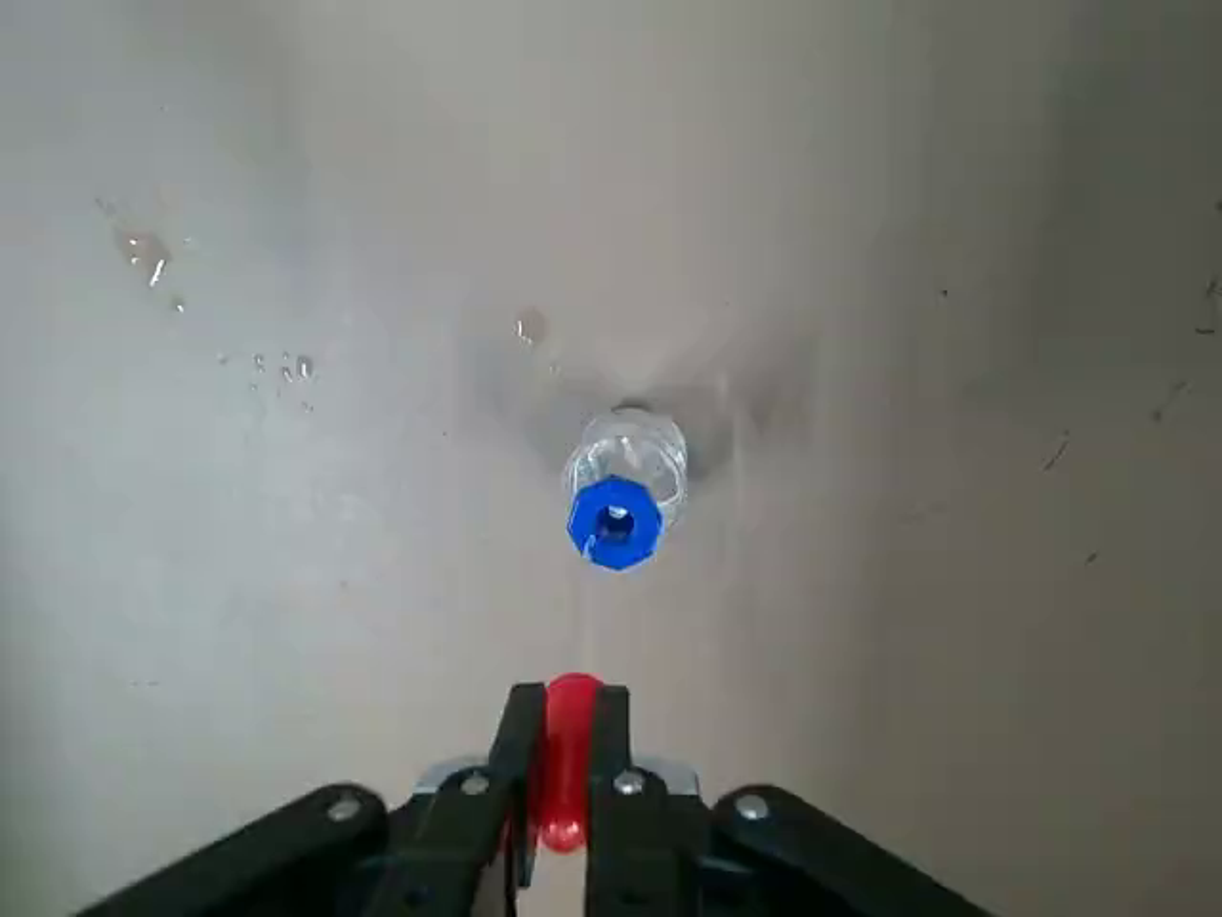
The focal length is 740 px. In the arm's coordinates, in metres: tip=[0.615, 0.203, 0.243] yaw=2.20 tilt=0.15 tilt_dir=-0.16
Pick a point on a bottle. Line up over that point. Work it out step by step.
Bottle: at (625, 472)
Spot straight below the gripper: (629, 527)
Gap right in the picture: about -0.003 m
Gap up in the picture: about 0.018 m
Picture right, in the arm's axes = (cos(yaw), sin(yaw)) = (cos(2.20), sin(2.20)) = (-0.589, 0.808)
Picture up, in the arm's axes = (-sin(yaw), cos(yaw)) = (-0.808, -0.589)
Move = gap right * picture right + gap up * picture up = -0.003 * (-0.589, 0.808) + 0.018 * (-0.808, -0.589) = (-0.013, -0.013) m
Goal = tip + move = (0.615, 0.203) + (-0.013, -0.013) = (0.602, 0.190) m
Length of the move = sqrt((-0.013)^2 + (-0.013)^2) = 0.018 m
Already lined up (within 0.02 m)? 0.018 < 0.02, so yes
